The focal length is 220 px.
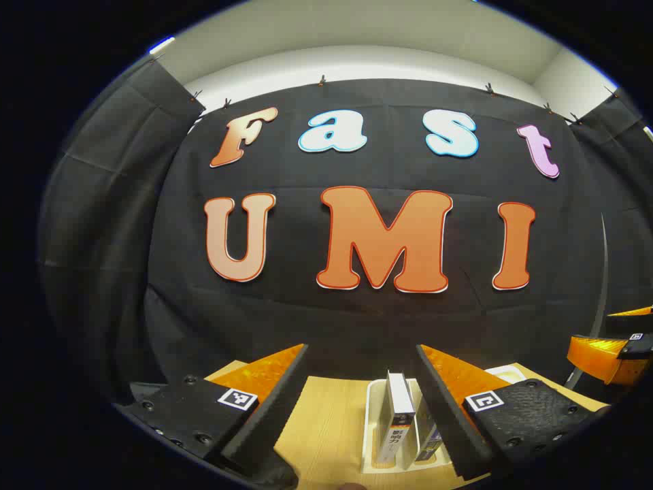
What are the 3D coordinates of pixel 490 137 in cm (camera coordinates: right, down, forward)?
(57.7, -46.6, 53.5)

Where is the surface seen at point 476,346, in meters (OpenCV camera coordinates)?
(0.508, 0.408, 0.548)

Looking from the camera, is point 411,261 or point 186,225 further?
point 186,225

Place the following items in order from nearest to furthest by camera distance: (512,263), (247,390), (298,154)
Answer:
(247,390)
(512,263)
(298,154)

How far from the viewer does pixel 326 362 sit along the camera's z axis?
66.1cm

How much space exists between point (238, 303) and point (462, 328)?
78.3 centimetres

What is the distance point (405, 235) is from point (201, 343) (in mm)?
972

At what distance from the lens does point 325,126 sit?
26.77 inches

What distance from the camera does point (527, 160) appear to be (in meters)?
0.50

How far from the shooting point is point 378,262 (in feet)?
2.00

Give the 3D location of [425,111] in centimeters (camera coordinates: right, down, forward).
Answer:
(33.3, -56.0, 58.8)

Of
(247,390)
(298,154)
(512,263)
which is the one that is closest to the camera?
(247,390)

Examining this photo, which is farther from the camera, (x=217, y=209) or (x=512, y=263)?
(x=217, y=209)

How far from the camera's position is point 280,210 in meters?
0.69

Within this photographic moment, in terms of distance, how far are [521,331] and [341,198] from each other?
2.814 ft

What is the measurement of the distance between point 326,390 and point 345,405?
0.350 ft

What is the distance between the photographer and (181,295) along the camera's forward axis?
0.78 metres

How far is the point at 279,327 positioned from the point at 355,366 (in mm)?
303

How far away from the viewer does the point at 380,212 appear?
613mm

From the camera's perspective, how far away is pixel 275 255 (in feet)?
2.26

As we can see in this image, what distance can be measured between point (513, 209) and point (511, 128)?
42.4cm

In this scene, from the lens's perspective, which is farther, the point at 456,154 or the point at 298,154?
the point at 298,154

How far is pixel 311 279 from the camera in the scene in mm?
663
